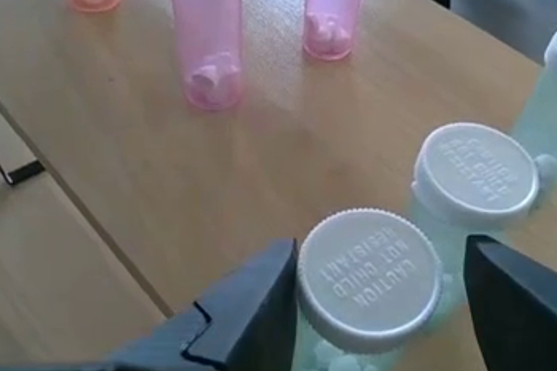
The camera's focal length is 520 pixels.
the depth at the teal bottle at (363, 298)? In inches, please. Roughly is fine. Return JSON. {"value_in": 3}
